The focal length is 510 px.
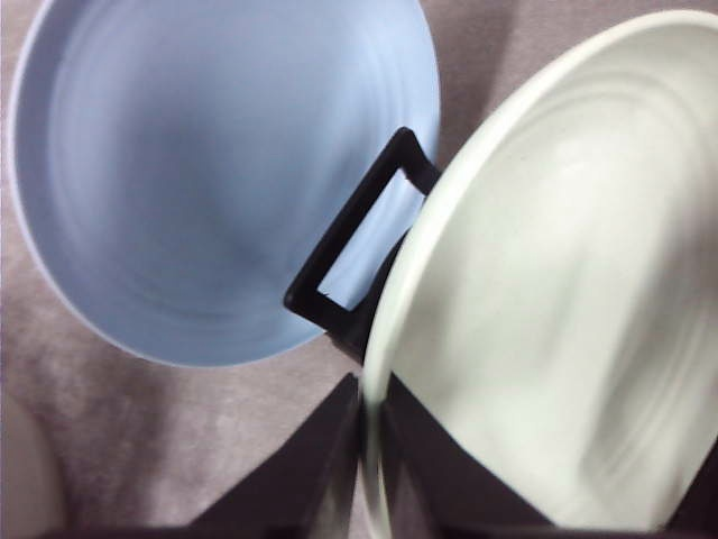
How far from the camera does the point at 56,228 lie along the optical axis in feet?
0.601

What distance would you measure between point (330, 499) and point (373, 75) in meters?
0.215

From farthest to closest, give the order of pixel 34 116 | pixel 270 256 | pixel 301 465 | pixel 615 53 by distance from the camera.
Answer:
pixel 270 256
pixel 34 116
pixel 615 53
pixel 301 465

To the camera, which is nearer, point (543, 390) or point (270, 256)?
point (543, 390)

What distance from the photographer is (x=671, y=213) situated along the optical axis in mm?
181

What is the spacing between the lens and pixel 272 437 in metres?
0.300

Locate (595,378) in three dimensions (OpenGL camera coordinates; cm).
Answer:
(8.2, -4.0, -18.5)

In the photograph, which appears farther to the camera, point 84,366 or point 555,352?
point 84,366

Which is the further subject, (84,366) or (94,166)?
(84,366)

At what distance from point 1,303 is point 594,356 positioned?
0.433 meters

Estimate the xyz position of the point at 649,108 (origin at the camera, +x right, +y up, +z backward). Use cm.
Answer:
(8.4, 4.8, -15.3)

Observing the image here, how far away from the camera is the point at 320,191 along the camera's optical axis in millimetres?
265

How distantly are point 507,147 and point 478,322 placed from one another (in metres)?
0.052

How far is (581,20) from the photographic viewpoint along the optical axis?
1.048 ft

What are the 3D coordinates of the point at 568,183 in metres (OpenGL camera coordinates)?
(0.061, 0.026, -0.156)

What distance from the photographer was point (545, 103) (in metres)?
0.133

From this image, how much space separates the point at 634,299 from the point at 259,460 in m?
0.220

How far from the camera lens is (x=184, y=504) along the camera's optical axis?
303mm

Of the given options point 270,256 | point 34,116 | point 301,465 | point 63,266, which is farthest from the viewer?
point 270,256

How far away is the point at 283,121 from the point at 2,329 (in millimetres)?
312

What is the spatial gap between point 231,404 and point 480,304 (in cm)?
21.4

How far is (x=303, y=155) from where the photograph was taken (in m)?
0.253

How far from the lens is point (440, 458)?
85 mm
